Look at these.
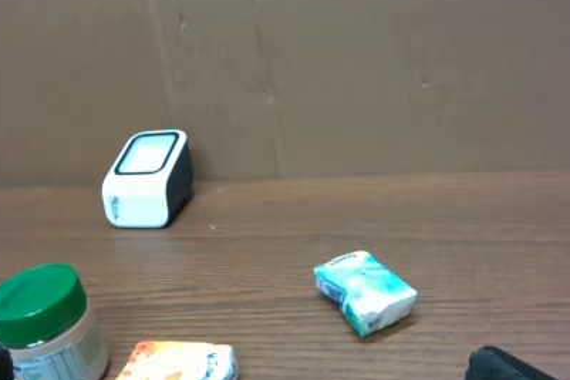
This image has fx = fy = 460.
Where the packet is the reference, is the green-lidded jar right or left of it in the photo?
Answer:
left
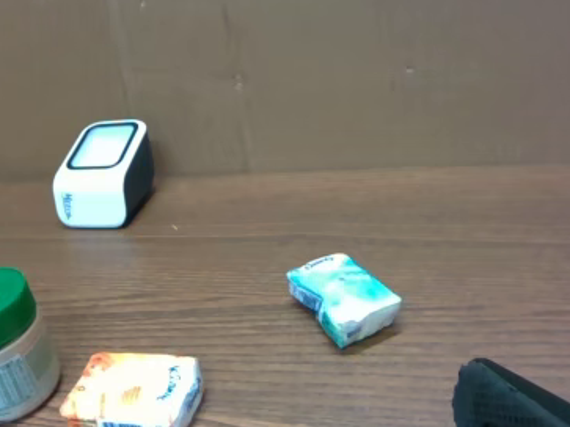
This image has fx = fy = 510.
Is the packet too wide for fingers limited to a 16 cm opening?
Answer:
No.
